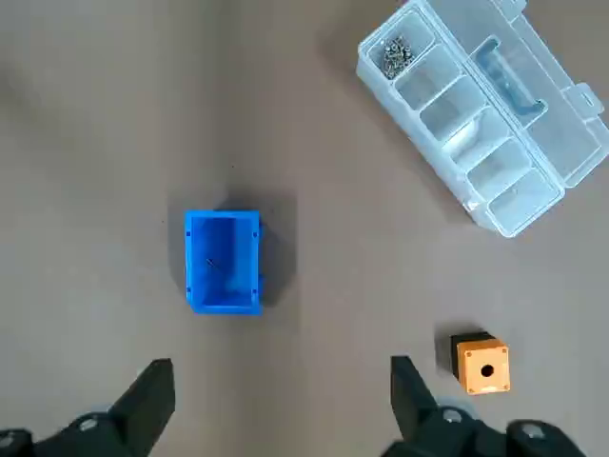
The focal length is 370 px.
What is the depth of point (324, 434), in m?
0.678
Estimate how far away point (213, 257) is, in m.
0.642
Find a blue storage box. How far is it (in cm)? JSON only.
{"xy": [221, 238], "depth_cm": 63.9}
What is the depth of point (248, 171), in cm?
62.6
